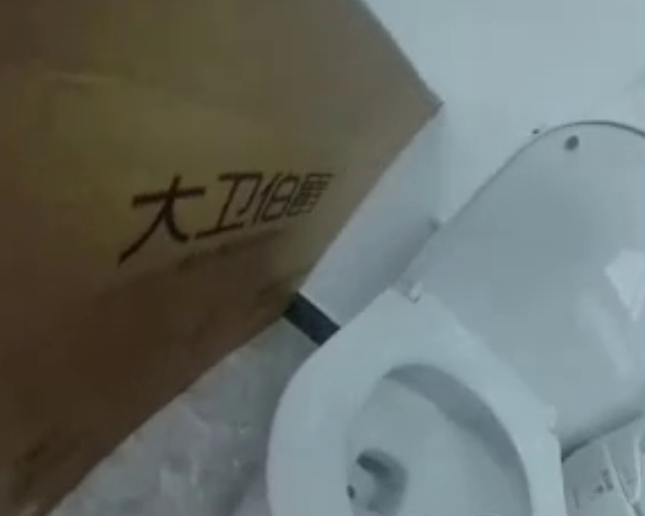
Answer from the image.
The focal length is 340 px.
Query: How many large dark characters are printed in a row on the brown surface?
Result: There are four large characters.
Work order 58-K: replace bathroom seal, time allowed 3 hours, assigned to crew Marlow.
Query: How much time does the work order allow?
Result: 3 hours
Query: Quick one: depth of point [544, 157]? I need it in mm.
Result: approx. 377 mm
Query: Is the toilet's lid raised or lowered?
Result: The toilet's lid is raised.
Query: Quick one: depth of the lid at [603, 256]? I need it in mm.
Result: approx. 352 mm
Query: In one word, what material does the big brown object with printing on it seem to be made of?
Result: Cardboard
